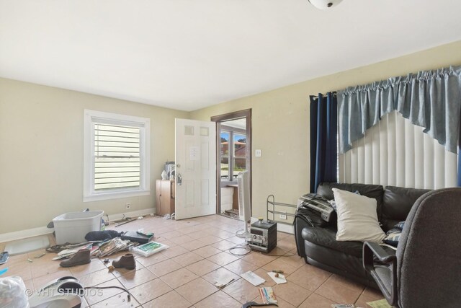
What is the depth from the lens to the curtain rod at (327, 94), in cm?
321.2
